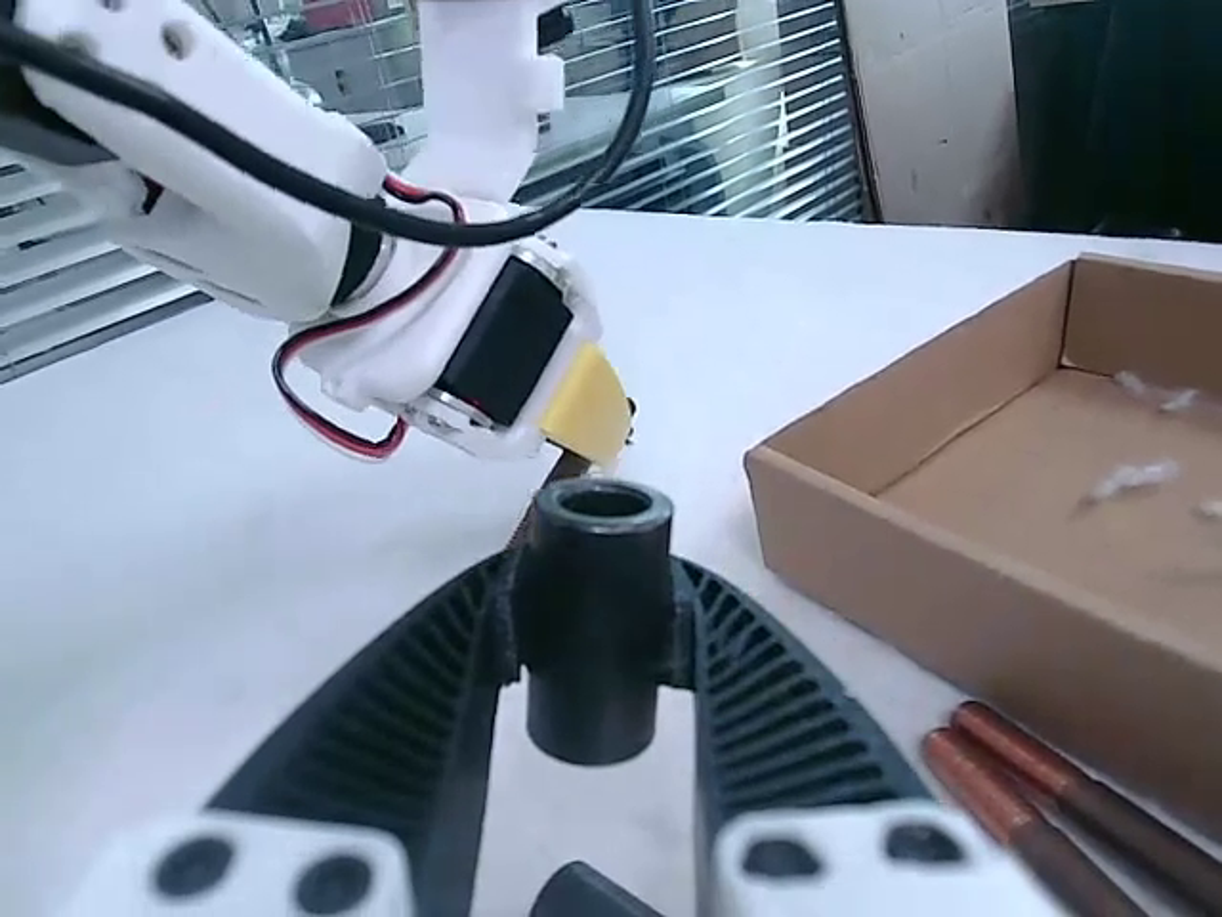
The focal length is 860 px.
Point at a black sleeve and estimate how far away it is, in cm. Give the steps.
Location: (594, 639)
Edges: (593, 478), (593, 765)
Size in the image = 765 - 478 = 287 px
Physical size ≈ 4.1 cm
Depth = focal length * physical size / size in the image = 860 * 4.1 / 287 = 12.3 cm
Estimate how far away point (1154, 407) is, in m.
0.278
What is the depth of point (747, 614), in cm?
11.2
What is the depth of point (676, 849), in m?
0.188
